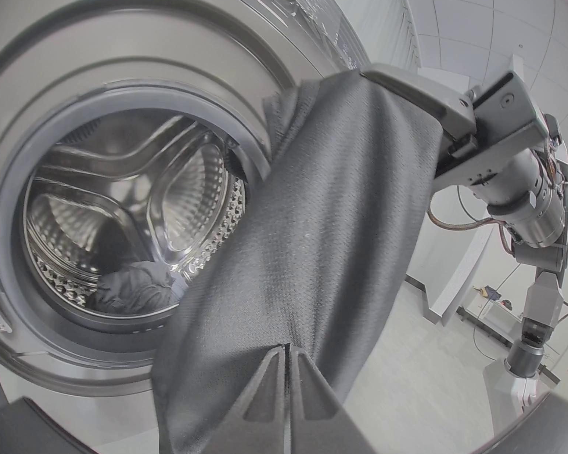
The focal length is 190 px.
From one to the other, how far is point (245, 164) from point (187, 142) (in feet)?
0.887

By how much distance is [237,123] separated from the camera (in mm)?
168

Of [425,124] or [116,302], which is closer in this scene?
[425,124]

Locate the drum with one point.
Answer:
(173, 187)

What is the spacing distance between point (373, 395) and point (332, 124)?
35.29 inches

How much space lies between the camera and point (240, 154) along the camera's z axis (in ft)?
0.701

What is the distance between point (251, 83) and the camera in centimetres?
16.1

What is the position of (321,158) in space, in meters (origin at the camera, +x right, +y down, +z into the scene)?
(0.018, -0.034, 0.092)

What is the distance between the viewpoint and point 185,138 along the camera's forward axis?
390mm

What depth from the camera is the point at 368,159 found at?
0.093 metres

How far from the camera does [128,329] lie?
0.687ft

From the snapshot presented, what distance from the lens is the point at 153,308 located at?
26.2 cm

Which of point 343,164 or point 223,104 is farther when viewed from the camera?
point 223,104

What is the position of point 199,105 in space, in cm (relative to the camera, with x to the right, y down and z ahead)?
(-6.8, -10.1, 13.6)

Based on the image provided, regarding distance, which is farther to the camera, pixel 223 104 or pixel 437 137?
pixel 223 104

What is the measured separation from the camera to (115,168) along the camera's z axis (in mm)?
294

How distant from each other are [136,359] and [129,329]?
55 mm

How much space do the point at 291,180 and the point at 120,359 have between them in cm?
28.8
